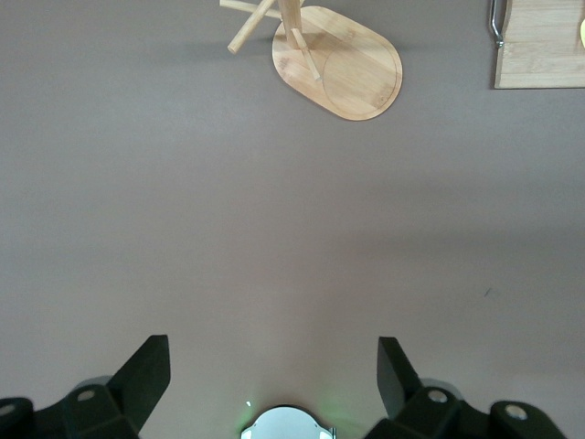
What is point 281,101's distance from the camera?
59.4cm

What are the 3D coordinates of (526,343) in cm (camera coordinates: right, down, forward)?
(44.7, 23.2, 67.8)

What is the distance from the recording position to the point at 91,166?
0.631 meters

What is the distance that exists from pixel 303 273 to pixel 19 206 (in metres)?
0.541

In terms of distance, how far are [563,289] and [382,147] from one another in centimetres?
43.2

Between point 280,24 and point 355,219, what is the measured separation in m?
0.345

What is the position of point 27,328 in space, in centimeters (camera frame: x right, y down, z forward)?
(-54.1, 21.3, 71.0)

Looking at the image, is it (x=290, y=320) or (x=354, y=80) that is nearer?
(x=354, y=80)

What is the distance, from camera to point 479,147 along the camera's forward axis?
1.965ft

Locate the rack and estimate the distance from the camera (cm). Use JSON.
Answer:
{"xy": [352, 73], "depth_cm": 57.0}

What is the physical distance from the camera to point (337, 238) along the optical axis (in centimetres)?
64.4

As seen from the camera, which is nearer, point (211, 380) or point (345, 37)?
point (345, 37)

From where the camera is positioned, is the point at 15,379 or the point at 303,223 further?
the point at 15,379

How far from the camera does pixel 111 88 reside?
599 mm

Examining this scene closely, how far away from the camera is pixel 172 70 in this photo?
58.9 cm

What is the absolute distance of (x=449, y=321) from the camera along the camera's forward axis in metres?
0.674

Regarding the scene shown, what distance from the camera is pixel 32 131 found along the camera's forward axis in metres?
0.620

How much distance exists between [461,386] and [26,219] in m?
0.902
